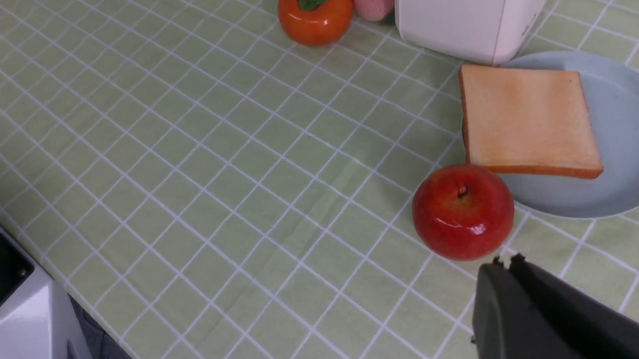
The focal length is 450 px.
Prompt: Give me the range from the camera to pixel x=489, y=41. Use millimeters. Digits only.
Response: 443

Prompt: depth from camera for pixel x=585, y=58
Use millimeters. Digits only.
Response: 466

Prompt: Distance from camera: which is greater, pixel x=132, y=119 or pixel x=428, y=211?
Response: pixel x=132, y=119

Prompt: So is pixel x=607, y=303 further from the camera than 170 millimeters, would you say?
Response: yes

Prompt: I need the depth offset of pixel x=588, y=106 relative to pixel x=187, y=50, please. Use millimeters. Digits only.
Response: -170

